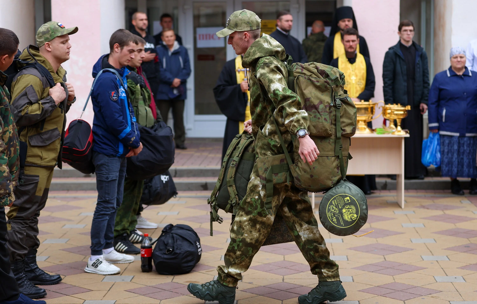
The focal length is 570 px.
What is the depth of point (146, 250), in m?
4.926
